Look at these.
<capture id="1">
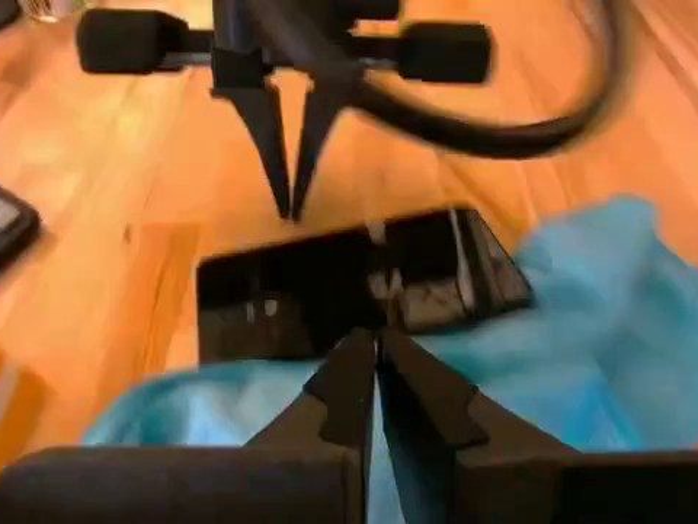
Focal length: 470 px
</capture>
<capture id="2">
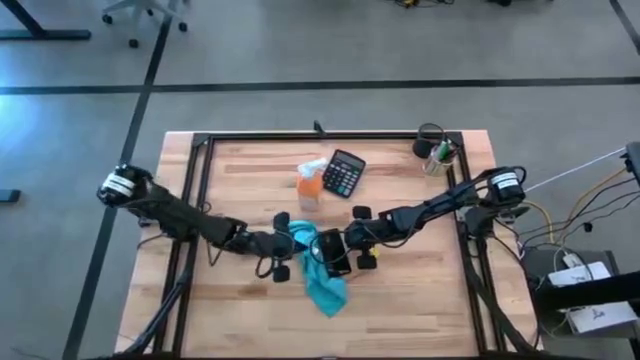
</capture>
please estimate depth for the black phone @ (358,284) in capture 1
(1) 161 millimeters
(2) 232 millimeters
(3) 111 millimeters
(2) 232 millimeters
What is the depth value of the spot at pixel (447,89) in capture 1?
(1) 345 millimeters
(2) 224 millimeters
(1) 345 millimeters
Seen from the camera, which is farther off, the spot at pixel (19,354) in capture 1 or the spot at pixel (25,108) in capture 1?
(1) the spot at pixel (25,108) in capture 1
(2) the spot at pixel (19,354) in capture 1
(1) the spot at pixel (25,108) in capture 1
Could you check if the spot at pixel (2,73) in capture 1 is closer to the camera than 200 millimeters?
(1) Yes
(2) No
(2) No
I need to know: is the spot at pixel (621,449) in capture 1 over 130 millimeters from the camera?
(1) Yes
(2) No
(1) Yes
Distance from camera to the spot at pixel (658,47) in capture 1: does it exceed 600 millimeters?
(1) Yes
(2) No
(2) No
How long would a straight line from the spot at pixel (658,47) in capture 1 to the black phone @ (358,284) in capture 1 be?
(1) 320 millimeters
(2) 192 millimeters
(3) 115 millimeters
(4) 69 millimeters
(1) 320 millimeters
